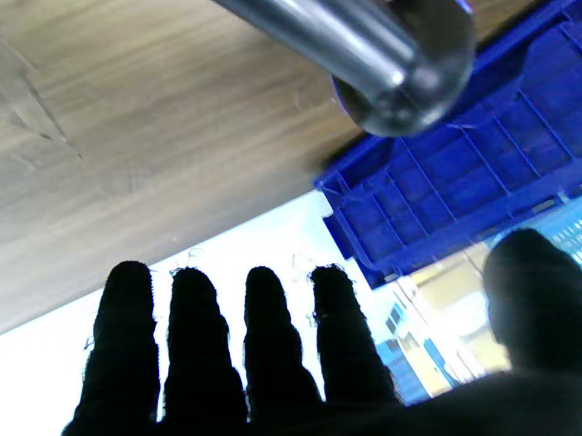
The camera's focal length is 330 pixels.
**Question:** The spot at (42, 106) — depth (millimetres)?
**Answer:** 136 millimetres

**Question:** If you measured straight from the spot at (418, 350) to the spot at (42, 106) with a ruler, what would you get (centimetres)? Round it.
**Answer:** 47 centimetres

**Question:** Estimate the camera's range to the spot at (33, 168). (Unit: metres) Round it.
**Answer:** 0.17 metres

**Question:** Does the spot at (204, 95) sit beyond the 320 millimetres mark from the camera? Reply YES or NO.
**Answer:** NO

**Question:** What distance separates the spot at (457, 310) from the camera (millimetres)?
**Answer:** 460 millimetres

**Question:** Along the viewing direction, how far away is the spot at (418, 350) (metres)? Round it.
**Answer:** 0.45 metres

